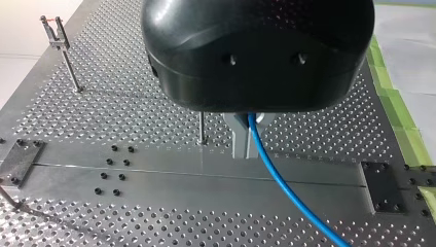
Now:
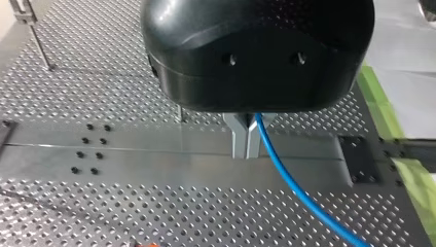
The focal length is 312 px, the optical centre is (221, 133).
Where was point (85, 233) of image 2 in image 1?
out of view
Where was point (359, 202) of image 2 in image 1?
[382, 232]
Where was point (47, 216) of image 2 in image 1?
[70, 236]
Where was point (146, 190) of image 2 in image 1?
[165, 213]
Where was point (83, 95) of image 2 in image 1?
[109, 116]
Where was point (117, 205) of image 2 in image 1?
[137, 227]
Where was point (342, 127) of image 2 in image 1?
[367, 152]
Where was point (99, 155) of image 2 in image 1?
[122, 177]
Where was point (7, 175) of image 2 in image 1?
[35, 194]
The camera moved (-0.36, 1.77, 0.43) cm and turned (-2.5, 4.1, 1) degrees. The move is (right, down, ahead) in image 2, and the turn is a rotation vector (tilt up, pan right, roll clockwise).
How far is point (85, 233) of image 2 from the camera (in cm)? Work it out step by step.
Match in image 1: out of view, so can't triangulate
Depth: about 42.9 cm
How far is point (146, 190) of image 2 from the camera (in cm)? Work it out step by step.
Match in image 1: (165, 213)
Lens distortion: small
Without the rotation = (165, 213) rotated by (2.5, -4.1, -1) degrees = (144, 201)
Disparity in y = 201 - 190 = 11 px
Pixels from centre = 201 - 133 = 68 px
Depth = (focal length * move down - pixels from centre * move ahead) / disparity = (312 * 1.77 - 68 * 0.43) / 11 = (552.24 - 29.24) / 11 = 523 / 11 = 47.5 cm
